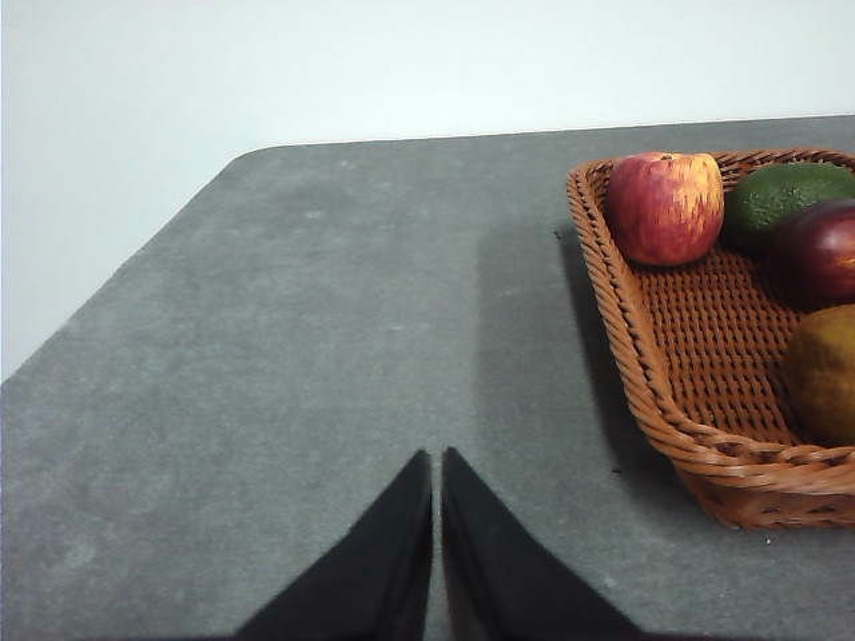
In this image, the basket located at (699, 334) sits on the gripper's right.
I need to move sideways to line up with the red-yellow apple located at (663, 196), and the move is 13.1 cm to the right.
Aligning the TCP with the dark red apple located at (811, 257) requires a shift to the right.
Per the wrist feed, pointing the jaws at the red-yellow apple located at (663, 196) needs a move up.
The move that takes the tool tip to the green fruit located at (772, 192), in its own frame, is 20.2 cm to the right, 1.4 cm up and 26.9 cm forward.
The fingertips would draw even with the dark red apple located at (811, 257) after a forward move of 20.6 cm.
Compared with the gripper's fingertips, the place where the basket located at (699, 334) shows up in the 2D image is higher.
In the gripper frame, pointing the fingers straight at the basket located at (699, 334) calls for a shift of 14.1 cm to the right and 5.2 cm down.
